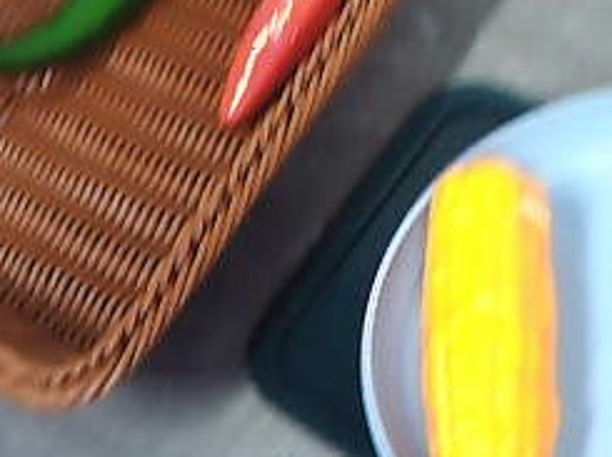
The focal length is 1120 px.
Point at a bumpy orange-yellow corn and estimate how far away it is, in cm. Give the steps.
Location: (488, 313)
Edge pixels: (422, 361), (555, 358)
Apparent size = √((555 − 422)² + (361 − 358)²) = 133 px
Real size ≈ 4.4 cm
Depth = focal length × real size / apparent size = 1120 × 4.4 / 133 = 37.1 cm
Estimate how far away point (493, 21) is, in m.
0.493
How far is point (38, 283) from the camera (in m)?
0.470
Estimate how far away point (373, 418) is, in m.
0.386
